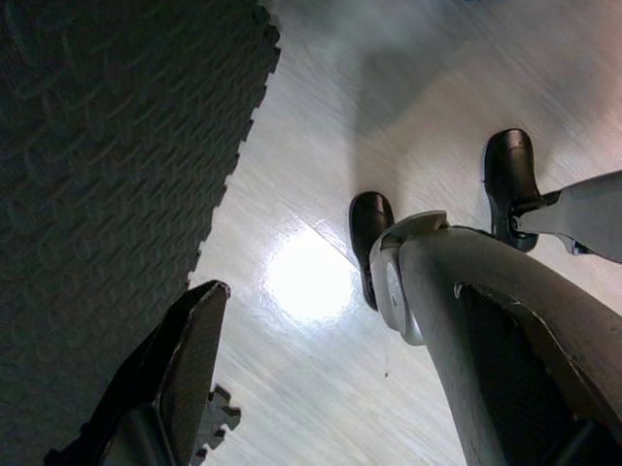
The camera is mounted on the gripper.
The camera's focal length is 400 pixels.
### From this vantage point, how far off is the pale floor at (321, 146)? Use cm. No need to be exact.
Around 60 centimeters.

### From this vantage point, how far off is the spot at pixel (585, 399)? Use cm. No need to be exact.
Looks like 7 centimeters.

### In this image, is the spot at pixel (331, 30) over 40 centimeters away from the camera? Yes or no?
Yes.

### Is the spot at pixel (274, 108) less than 110 centimeters away from where the picture was taken? Yes or no?
Yes.

### Distance of the spot at pixel (470, 16) from the lens? Use cm. No need to be exact.
56 centimeters.

### What is the distance between the spot at pixel (309, 405) and the pale floor at (321, 146), measured point to point? Use cm. No need to be exact.
It's about 46 centimeters.

